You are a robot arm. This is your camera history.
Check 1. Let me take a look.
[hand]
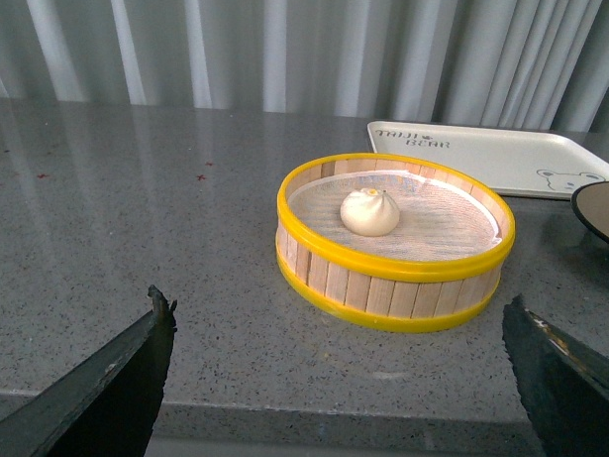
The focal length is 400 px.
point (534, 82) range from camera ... 77.1 centimetres
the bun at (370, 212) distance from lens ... 36.9 centimetres
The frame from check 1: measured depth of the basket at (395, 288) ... 29.4 centimetres
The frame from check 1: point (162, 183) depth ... 52.0 centimetres
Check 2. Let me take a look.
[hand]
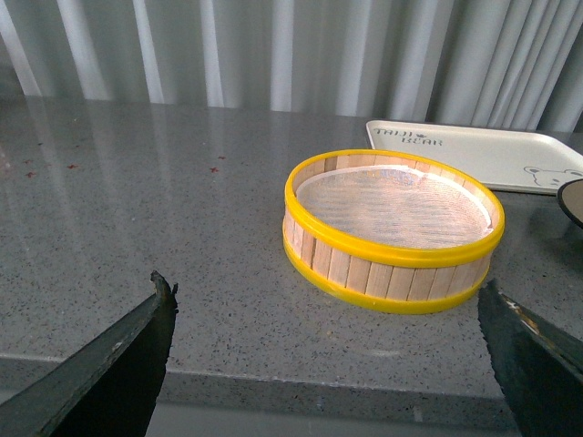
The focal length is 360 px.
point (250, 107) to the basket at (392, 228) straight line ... 57.0 centimetres
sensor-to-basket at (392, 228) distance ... 37.7 centimetres
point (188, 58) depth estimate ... 78.7 centimetres
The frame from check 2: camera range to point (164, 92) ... 80.4 centimetres
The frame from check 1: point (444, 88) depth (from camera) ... 81.7 centimetres
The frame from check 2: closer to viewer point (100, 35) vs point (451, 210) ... point (451, 210)
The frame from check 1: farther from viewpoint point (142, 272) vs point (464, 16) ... point (464, 16)
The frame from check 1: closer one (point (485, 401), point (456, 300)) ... point (485, 401)
